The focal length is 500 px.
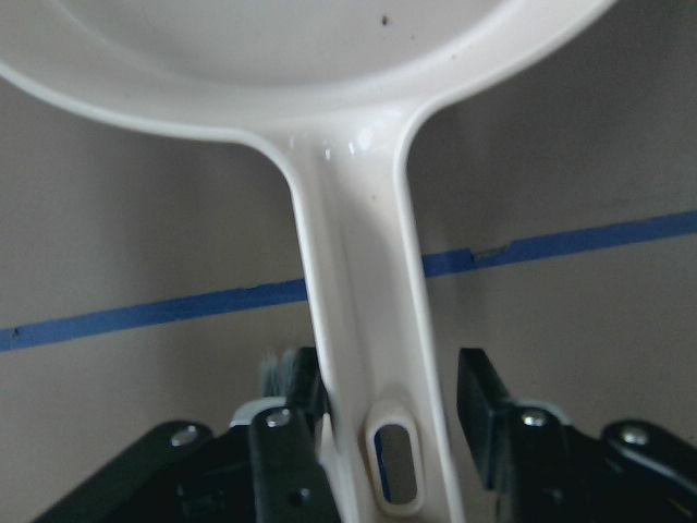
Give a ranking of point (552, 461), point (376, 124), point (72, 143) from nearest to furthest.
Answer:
point (552, 461) → point (376, 124) → point (72, 143)

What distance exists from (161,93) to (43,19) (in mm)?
43

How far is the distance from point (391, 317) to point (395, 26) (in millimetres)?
102

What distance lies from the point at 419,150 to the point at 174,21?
99 millimetres

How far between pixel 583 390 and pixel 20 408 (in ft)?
0.786

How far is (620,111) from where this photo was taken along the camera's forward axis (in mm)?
195

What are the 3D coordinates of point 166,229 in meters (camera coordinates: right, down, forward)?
(-0.073, -0.012, 0.196)

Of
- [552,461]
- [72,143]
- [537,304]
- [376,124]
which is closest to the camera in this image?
[552,461]

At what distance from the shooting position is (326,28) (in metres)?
0.176

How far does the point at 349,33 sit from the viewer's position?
17.6 centimetres

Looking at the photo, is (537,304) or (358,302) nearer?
(358,302)

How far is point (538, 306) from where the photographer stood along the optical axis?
210 millimetres

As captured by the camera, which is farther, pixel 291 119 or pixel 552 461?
pixel 291 119

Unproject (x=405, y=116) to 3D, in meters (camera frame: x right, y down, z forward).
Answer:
(0.015, -0.042, 0.146)

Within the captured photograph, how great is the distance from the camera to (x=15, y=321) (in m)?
0.201

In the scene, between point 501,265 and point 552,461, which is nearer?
point 552,461

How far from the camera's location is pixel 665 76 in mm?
193

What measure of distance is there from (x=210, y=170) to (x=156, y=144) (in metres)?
0.022

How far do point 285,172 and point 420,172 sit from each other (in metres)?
0.069

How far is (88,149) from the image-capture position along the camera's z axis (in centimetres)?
18.8

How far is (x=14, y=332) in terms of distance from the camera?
0.664ft

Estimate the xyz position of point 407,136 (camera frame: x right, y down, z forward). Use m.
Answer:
(0.016, -0.036, 0.146)

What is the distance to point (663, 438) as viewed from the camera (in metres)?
0.099
